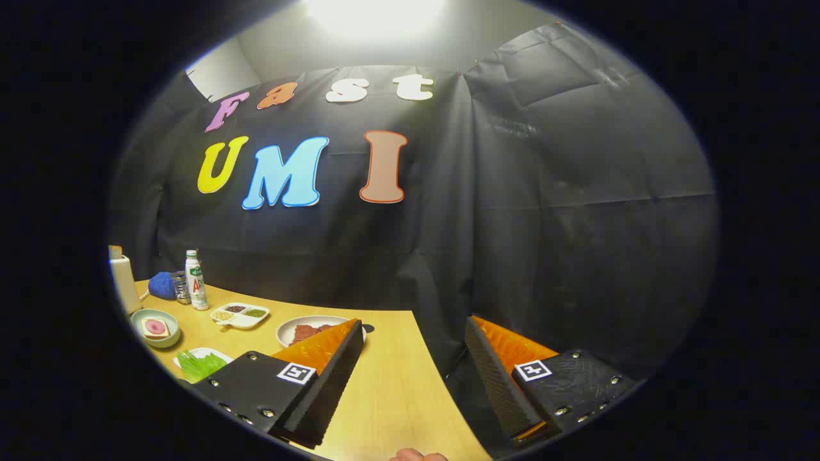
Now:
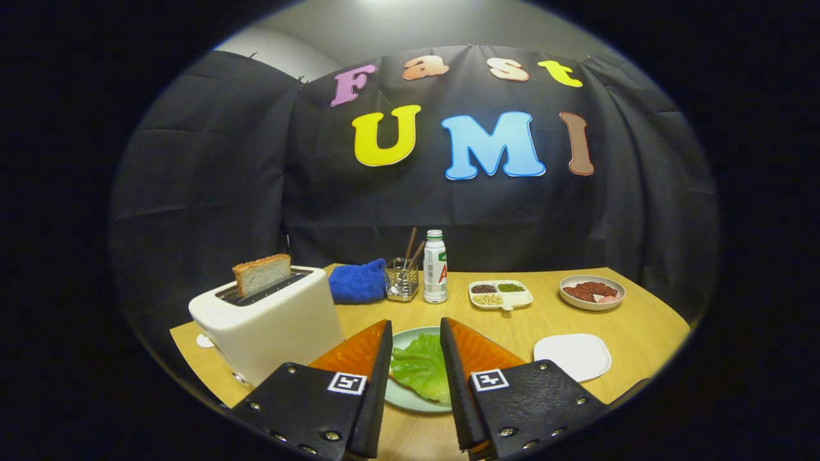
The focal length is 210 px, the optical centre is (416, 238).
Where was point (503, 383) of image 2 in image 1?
on the gripper
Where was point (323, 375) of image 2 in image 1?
on the gripper
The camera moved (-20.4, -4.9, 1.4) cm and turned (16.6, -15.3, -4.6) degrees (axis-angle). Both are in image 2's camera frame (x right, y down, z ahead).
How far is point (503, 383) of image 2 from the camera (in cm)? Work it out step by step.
Same point in image 1: it moves with the camera, so can't triangulate
Estimated depth ≈ 5.5 cm
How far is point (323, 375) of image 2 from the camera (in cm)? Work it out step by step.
Same point in image 1: it moves with the camera, so can't triangulate
Estimated depth ≈ 6.0 cm
